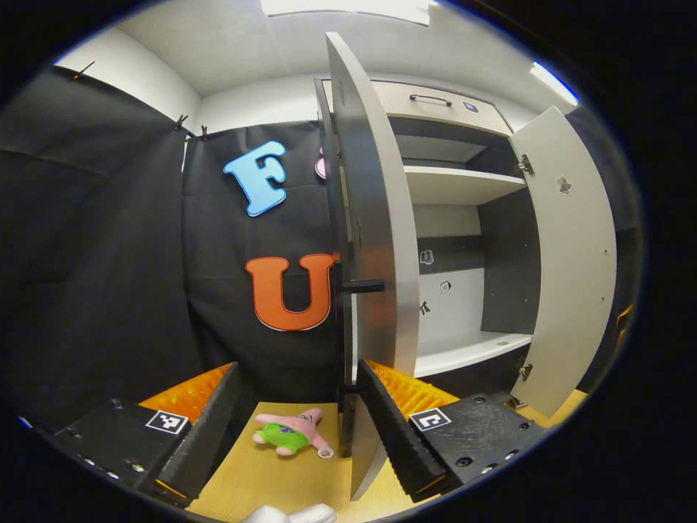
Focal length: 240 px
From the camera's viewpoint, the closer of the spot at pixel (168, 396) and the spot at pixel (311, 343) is the spot at pixel (168, 396).
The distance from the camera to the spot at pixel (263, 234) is 826 millimeters.
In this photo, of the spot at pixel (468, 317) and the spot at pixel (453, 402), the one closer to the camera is the spot at pixel (453, 402).
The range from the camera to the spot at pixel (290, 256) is 844 millimeters.
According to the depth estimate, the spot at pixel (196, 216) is 759 millimeters from the camera.
